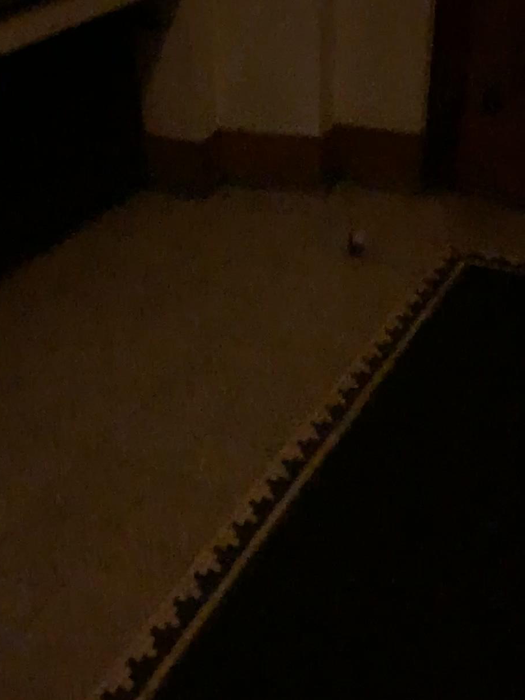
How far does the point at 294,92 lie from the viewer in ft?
10.7

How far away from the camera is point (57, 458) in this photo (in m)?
2.16

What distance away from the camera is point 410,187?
132 inches

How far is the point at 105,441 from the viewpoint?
222 centimetres

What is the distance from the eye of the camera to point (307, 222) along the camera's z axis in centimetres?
315

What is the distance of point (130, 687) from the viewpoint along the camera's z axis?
65.0 inches

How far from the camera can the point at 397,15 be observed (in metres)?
3.13

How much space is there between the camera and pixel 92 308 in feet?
8.90

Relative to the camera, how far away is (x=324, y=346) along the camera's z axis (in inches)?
99.6

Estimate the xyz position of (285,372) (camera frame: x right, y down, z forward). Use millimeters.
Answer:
(61, 60, 2437)
